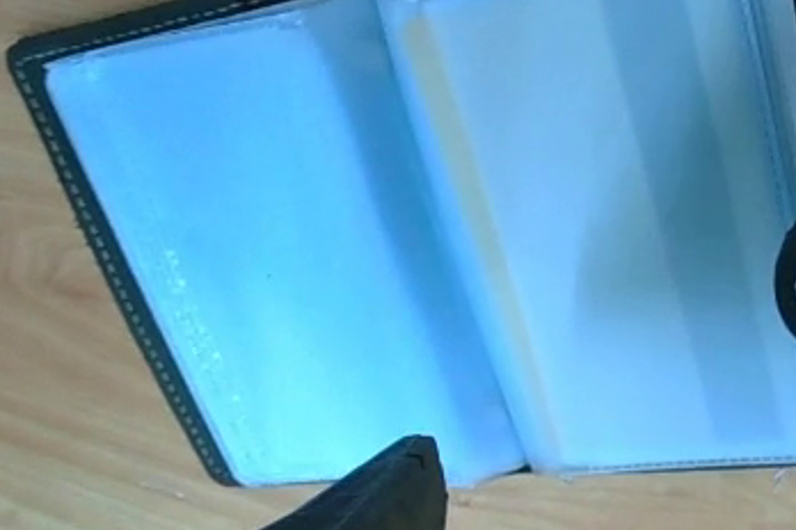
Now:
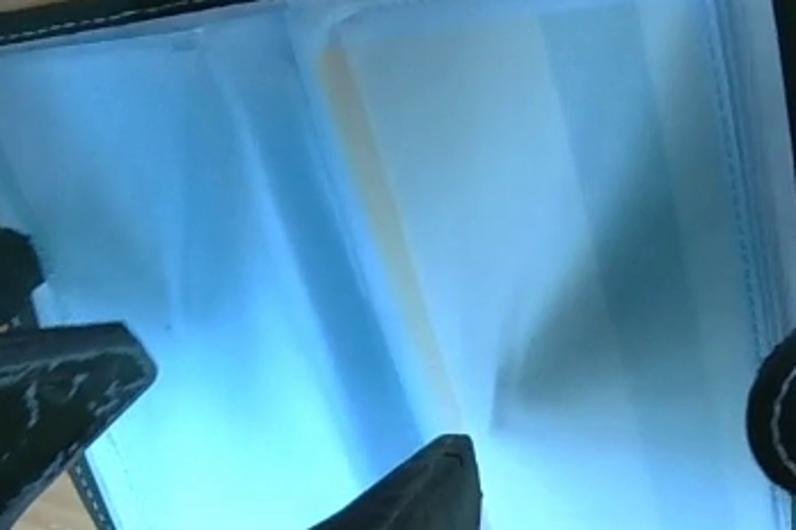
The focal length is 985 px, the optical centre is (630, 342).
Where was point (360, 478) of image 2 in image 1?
[425, 411]
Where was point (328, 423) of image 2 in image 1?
[397, 362]
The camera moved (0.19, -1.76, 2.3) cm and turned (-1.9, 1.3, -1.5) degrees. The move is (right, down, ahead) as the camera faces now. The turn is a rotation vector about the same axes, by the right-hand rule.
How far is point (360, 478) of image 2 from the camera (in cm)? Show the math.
In image 1: (425, 411)
Lens distortion: small
Without the rotation = (425, 411) rotated by (1.9, -1.3, 1.5) degrees = (401, 373)
Parallax in y = 373 - 478 = -105 px
Pixels from centre = 373 - 342 = 31 px
Depth = (focal length * move down - pixels from centre * move ahead) / parallax = (985 * (-1.76) - 31 * 2.3) / (-105) = (-1733.6 - 71.3) / (-105) = -1804.9 / (-105) = 17.2 cm
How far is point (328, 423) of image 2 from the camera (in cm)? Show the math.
In image 1: (397, 362)
Lens distortion: small
Without the rotation = (397, 362) rotated by (1.9, -1.3, 1.5) degrees = (373, 323)
Parallax in y = 323 - 423 = -100 px
Pixels from centre = 323 - 342 = -19 px
Depth = (focal length * move down - pixels from centre * move ahead) / parallax = (985 * (-1.76) - (-19) * 2.3) / (-100) = (-1733.6 - (-43.7)) / (-100) = -1689.9 / (-100) = 16.9 cm
